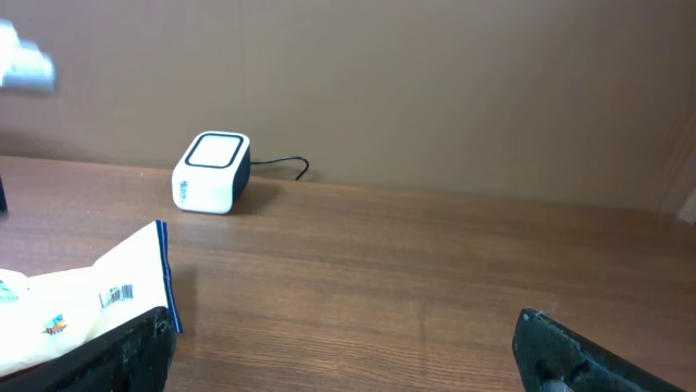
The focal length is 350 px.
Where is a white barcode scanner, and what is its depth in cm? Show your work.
Pixel: (211, 174)
Endpoints: (175, 167), (250, 176)
Apparent span = sqrt((250 - 175)^2 + (176 - 167)^2) = 76 px
Physical span ≈ 10.7 cm
Depth = focal length * physical span / apparent span = 350 * 10.7 / 76 = 49.3 cm
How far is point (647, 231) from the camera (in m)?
0.541
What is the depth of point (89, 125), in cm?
64.2
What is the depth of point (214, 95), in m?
0.596
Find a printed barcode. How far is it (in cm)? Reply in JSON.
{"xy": [116, 294], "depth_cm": 30.3}
